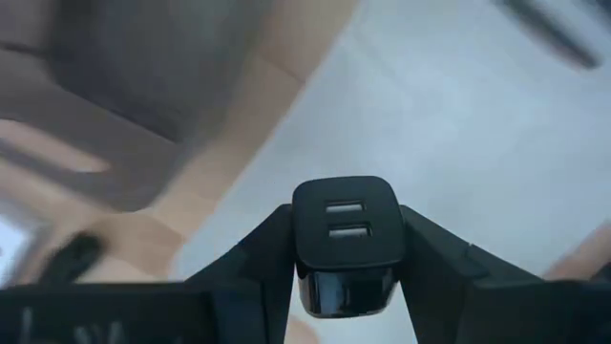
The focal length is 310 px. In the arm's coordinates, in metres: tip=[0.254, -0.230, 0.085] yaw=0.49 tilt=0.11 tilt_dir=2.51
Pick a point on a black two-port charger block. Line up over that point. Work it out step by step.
Black two-port charger block: at (345, 243)
Going straight down, the gripper lands at: (335, 225)
Gap right in the image: about 0.002 m
Gap up in the image: about 0.007 m, after correcting for the viewing angle (in raw pixels, the point is below the landing spot)
Image right, in the arm's axes = (cos(yaw), sin(yaw)) = (cos(0.49), sin(0.49)) = (0.882, 0.471)
Image up, in the arm's axes = (-sin(yaw), cos(yaw)) = (-0.471, 0.882)
Move = gap right * image right + gap up * image up = 0.002 * (0.882, 0.471) + 0.007 * (-0.471, 0.882) = (-0.002, 0.007) m
Goal = tip + move = (0.254, -0.230) + (-0.002, 0.007) = (0.252, -0.223) m
Distance to move = sqrt((-0.002)^2 + 0.007^2) = 0.007 m
Already lined up (within 0.02 m)? 0.007 < 0.02, so yes
